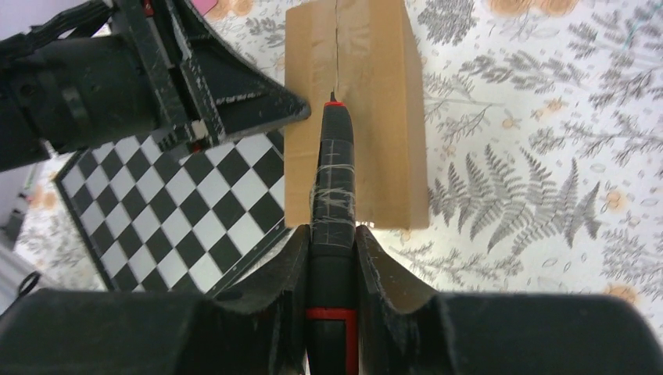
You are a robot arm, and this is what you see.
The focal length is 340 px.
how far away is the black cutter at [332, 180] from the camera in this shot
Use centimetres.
roughly 14.1cm
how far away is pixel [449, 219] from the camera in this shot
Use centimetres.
roughly 33.0cm
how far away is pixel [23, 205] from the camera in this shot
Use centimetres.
roughly 58.3cm
